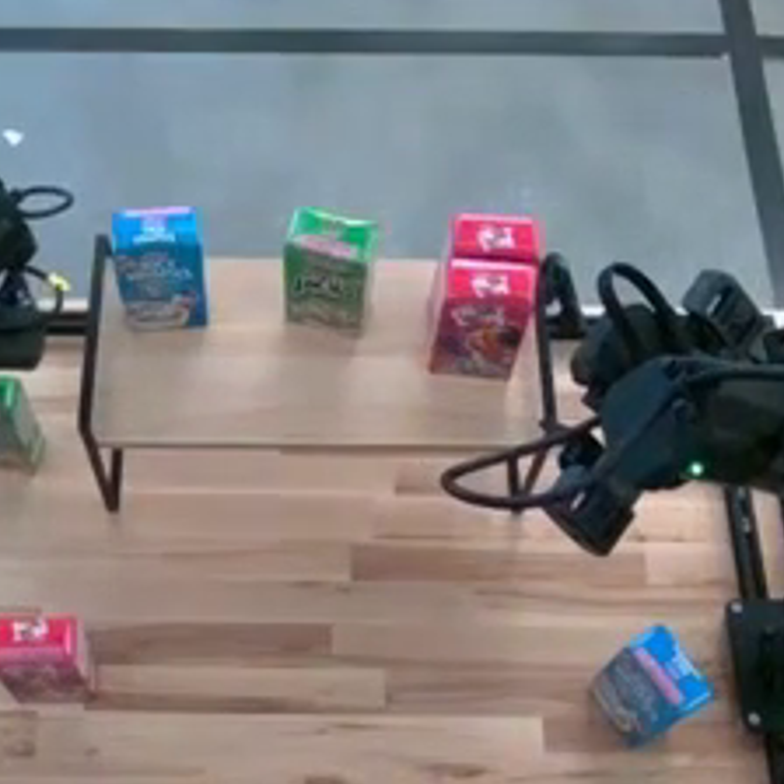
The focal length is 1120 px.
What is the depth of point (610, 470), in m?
0.67
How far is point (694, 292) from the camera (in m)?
0.66
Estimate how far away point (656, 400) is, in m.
0.54
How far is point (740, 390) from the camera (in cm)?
51.2
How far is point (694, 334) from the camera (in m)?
0.67
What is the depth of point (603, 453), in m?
0.67
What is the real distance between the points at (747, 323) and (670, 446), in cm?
18.7
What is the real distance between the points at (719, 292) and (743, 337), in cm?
3.5
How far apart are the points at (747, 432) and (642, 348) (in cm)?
10.1
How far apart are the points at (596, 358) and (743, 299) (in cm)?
12.5
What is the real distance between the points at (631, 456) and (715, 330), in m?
0.16
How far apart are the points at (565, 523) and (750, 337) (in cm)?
16.5
